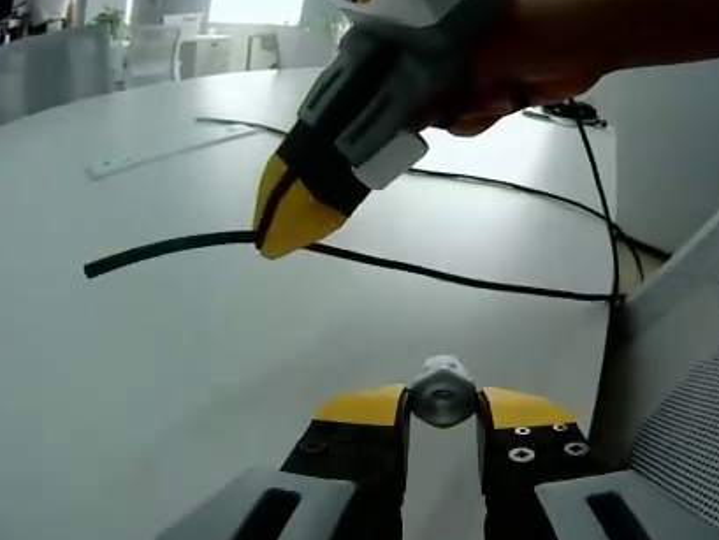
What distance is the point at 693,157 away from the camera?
1415 millimetres

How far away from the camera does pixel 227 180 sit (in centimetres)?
43.5

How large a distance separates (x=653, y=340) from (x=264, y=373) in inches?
11.98

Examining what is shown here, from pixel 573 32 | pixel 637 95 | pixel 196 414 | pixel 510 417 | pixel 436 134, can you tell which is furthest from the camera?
pixel 637 95

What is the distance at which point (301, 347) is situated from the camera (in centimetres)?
24.6

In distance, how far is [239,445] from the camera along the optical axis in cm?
18.2

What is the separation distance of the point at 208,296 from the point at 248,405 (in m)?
0.102

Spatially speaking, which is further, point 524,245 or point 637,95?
point 637,95

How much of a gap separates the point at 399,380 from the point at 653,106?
2.264 meters

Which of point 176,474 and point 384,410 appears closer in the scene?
point 384,410

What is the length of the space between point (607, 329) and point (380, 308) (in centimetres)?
20.1

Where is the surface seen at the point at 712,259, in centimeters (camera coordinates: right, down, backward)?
(28.6, 0.2, -20.4)

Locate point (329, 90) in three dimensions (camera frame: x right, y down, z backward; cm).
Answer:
(-1.9, -9.2, -17.8)

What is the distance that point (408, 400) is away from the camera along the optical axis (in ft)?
0.390

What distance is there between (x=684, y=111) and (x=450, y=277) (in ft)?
7.153

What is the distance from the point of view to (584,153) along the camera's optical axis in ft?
2.677

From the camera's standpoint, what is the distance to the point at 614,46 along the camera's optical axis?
12.7 centimetres

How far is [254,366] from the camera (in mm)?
228

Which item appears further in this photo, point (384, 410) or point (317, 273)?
point (317, 273)

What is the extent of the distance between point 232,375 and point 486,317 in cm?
19.4

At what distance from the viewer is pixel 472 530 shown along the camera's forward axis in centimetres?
14.9

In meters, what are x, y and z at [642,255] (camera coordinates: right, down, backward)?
(1.770, -0.040, -1.861)

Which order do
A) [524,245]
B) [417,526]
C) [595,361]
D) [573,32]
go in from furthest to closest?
1. [524,245]
2. [595,361]
3. [417,526]
4. [573,32]
